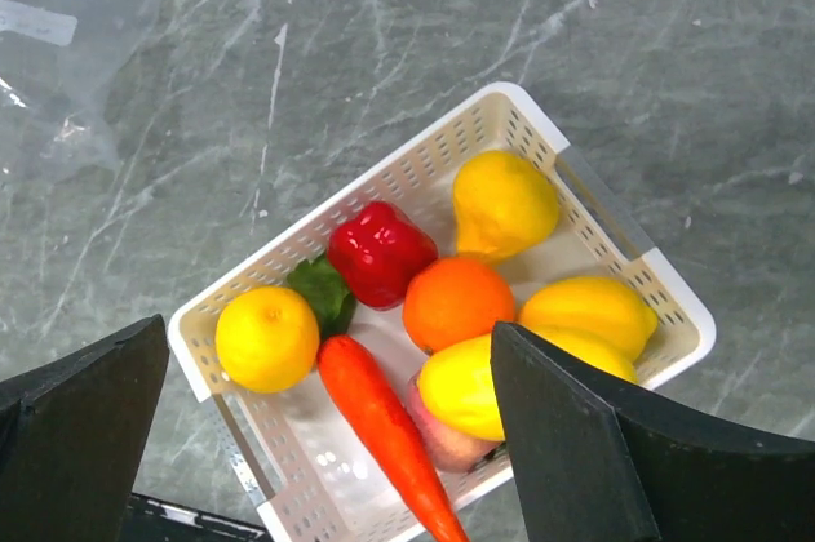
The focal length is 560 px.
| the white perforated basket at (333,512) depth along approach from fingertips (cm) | 4.7 |
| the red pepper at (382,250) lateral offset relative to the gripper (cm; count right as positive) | 2.7 |
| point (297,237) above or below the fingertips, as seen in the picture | above |
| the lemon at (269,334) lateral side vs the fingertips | left |
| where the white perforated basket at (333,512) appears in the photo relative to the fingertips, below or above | below |
